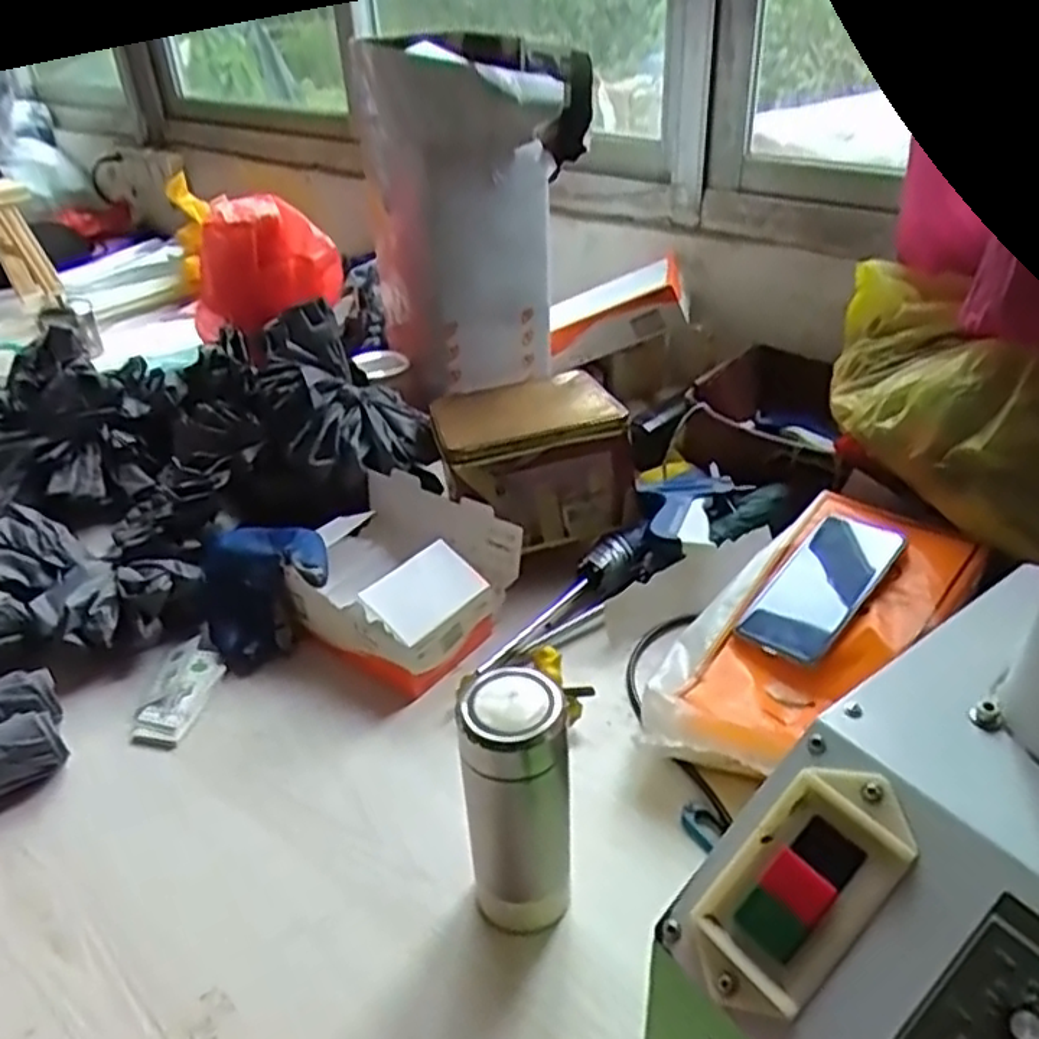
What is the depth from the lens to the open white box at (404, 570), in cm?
79.0
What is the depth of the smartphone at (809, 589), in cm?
72.1
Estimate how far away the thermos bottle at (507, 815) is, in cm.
51.7
